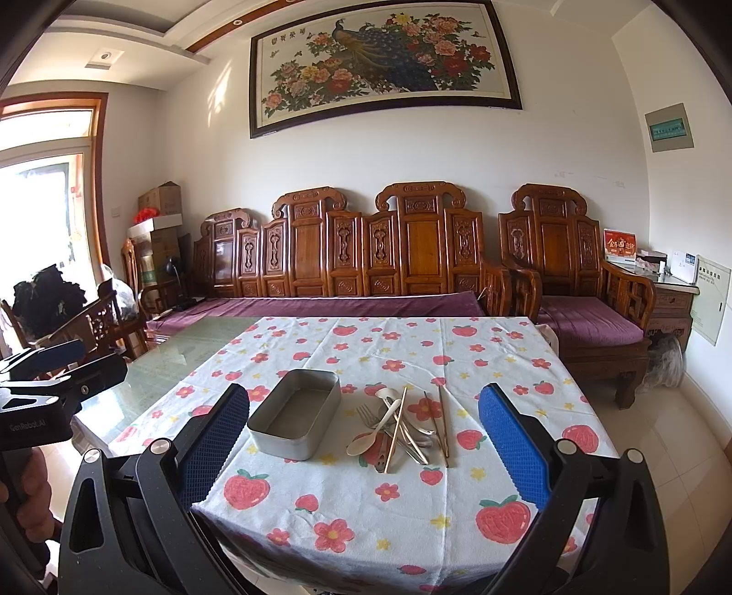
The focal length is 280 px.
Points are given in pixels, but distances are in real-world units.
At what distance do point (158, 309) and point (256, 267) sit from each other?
31.69 inches

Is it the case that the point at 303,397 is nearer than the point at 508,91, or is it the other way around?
the point at 303,397

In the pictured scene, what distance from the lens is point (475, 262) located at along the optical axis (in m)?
1.476

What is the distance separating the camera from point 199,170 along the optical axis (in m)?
1.805

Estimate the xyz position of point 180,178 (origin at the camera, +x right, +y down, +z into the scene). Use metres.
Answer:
(-1.593, -1.129, 1.868)

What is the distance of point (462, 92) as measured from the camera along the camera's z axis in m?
1.239

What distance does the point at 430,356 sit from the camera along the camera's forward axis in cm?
71.4

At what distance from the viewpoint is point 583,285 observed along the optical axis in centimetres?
129.1

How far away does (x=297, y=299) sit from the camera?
1.687 metres

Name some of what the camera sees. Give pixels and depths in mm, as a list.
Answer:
- metal fork [368, 414]: 522 mm
- empty metal tin [298, 414]: 532 mm
- strawberry tablecloth [366, 504]: 329 mm
- cream spoon [368, 440]: 452 mm
- armchair [572, 275]: 1314 mm

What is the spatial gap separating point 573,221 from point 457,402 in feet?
4.809

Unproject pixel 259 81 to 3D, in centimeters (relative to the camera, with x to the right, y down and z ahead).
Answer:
(-76.8, -166.2, 144.6)

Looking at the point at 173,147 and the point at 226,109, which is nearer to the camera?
the point at 226,109

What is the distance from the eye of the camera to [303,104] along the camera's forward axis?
146.8 cm

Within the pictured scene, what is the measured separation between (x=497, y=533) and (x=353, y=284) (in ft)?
4.938

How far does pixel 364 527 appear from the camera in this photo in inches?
11.46

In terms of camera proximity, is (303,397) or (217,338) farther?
(217,338)

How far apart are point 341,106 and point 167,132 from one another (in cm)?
176.9
